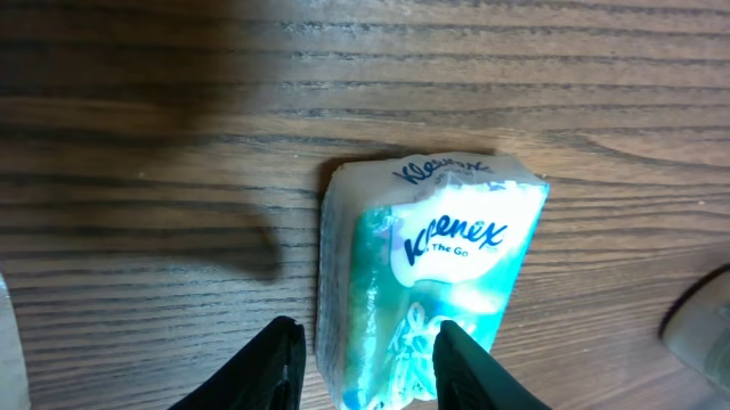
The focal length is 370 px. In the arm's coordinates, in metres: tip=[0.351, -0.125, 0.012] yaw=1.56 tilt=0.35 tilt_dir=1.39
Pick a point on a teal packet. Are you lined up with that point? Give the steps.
Teal packet: pixel (431, 215)
Spot straight below the gripper: (362, 336)
Offset right in the image ≈ 0.016 m
Offset up in the image ≈ 0.035 m
Image right, in the arm's axes = (cos(yaw), sin(yaw)) = (cos(1.56), sin(1.56)) = (0.011, 1.000)
Image up, in the arm's axes = (-sin(yaw), cos(yaw)) = (-1.000, 0.011)
Move = offset right × image right + offset up × image up = 0.016 × (0.011, 1.000) + 0.035 × (-1.000, 0.011) = (-0.035, 0.016) m
New position = tip + move = (0.351, -0.125) + (-0.035, 0.016) = (0.316, -0.109) m
Length of the move = √((-0.035)² + 0.016²) = 0.038 m
Lined up (within 0.02 m)? 0.038 ≥ 0.02, so no
